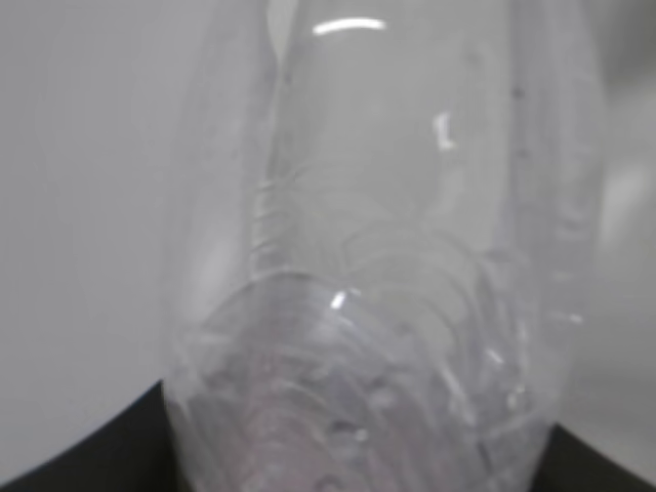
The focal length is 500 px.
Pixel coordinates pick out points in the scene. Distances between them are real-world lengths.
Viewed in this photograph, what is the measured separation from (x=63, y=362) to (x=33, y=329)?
0.085 ft

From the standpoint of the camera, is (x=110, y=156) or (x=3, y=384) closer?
(x=3, y=384)

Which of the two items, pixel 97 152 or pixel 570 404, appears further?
pixel 97 152

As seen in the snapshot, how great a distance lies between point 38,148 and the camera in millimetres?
321

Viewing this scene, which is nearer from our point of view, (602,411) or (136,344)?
(602,411)

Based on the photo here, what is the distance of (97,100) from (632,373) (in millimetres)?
342

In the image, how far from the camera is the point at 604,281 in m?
0.202

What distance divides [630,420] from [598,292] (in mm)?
52

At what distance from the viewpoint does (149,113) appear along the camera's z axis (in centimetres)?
35.9

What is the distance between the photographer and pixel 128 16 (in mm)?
364

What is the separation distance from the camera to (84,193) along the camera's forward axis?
0.329 meters

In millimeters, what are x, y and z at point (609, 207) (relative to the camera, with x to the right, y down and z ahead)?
(108, -8, 196)

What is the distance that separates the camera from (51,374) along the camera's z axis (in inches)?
11.85

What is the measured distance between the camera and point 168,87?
14.44 inches

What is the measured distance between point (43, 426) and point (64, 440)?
0.014 m

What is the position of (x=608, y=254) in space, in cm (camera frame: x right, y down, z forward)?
(11.0, 1.0, 19.9)

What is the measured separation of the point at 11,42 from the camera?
32.5 centimetres

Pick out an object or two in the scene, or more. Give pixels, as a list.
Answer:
- clear bottle wall [390, 267]
